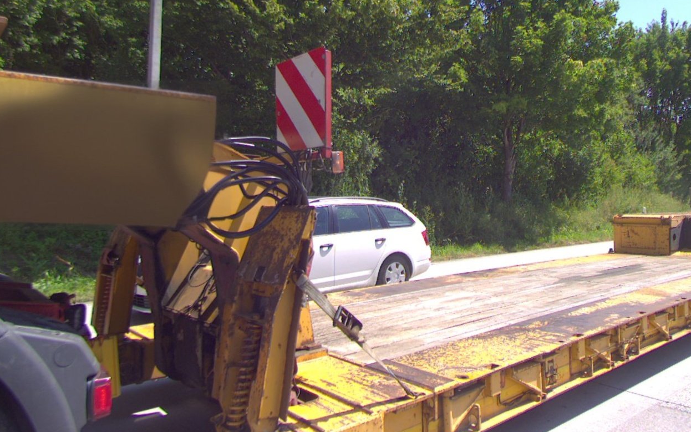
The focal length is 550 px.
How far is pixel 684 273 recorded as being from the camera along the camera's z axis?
6.29 m

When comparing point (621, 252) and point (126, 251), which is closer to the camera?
point (126, 251)

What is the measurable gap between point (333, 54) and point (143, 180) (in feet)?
3.16

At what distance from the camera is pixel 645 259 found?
770 cm

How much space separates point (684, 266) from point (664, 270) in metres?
0.55

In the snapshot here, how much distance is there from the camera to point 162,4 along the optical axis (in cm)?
243

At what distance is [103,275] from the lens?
167 inches

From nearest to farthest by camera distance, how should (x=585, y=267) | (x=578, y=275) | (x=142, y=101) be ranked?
(x=142, y=101) → (x=578, y=275) → (x=585, y=267)

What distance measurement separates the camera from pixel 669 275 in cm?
622

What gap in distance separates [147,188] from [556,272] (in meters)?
5.58

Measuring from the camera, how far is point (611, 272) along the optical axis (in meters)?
6.42

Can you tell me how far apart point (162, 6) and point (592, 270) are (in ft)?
19.5

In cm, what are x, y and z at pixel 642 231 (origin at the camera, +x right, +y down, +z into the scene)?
(513, 26, 917)

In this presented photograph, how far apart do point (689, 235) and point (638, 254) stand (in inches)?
54.3

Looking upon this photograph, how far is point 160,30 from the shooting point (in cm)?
241

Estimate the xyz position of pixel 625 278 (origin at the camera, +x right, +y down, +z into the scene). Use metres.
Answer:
(3.15, 0.67, 6.02)

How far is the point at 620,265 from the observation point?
700 centimetres

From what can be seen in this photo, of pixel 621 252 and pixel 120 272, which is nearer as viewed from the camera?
pixel 120 272

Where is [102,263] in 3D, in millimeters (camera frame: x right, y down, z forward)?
(-1782, 332, 4234)

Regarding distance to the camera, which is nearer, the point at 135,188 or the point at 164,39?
the point at 135,188

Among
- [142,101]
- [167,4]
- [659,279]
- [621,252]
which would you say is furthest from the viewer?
[621,252]

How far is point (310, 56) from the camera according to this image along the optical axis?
251 cm

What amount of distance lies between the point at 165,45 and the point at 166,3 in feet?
0.62
